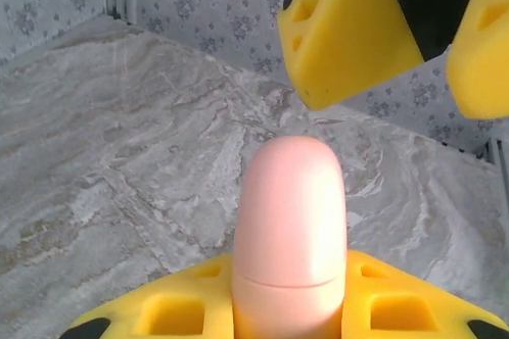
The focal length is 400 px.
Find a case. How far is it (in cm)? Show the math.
Pixel: (288, 231)
Endpoints: (232, 254), (346, 254)
Size in the image = 346 − 232 = 114 px
Actual size ≈ 2.0 cm
Distance = focal length × actual size ÷ size in the image = 400 × 2.0 ÷ 114 = 7.0 cm
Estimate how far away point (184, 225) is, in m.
0.42
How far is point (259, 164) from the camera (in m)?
0.07
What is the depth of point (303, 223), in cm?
6.6
